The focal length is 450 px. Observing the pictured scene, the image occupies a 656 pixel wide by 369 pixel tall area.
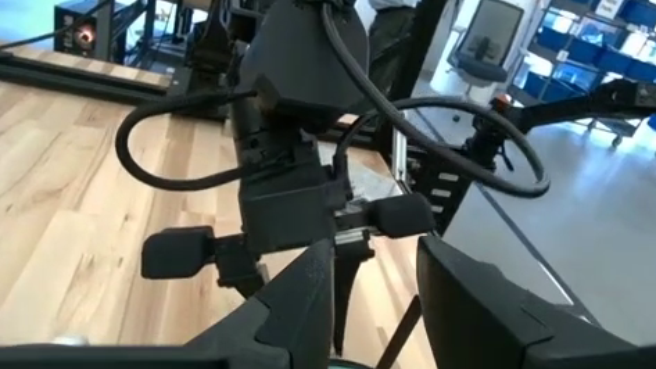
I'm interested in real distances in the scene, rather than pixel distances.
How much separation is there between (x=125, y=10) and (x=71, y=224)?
2.10 metres

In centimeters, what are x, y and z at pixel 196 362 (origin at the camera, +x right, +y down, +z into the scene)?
(-1.0, 1.4, 3.5)

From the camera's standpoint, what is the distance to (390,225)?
30.7 centimetres

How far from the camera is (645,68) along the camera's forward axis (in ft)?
15.38

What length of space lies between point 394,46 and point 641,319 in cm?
233.7

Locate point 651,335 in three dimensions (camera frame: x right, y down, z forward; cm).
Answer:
(163.3, 76.1, 224.0)

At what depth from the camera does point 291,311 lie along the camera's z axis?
0.225ft

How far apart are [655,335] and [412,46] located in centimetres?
231.4

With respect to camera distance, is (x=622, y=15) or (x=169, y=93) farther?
(x=622, y=15)

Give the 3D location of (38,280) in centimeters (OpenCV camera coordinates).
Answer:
(-26.7, 8.9, 41.3)

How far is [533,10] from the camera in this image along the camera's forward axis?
4241 mm

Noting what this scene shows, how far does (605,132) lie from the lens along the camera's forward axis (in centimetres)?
527.9

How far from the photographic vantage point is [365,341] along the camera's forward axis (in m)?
0.47

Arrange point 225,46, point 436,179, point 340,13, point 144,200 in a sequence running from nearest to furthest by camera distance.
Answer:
point 340,13 < point 144,200 < point 225,46 < point 436,179

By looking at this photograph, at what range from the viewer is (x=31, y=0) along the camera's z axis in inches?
130.48

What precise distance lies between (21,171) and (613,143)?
5938mm

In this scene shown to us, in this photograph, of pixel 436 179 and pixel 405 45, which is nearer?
pixel 405 45

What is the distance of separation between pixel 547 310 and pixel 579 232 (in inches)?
133.92

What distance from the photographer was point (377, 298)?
531mm

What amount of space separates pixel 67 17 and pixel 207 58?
187.5cm

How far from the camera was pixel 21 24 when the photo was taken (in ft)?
9.55

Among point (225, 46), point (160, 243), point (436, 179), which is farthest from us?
point (436, 179)

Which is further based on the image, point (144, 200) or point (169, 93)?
point (169, 93)
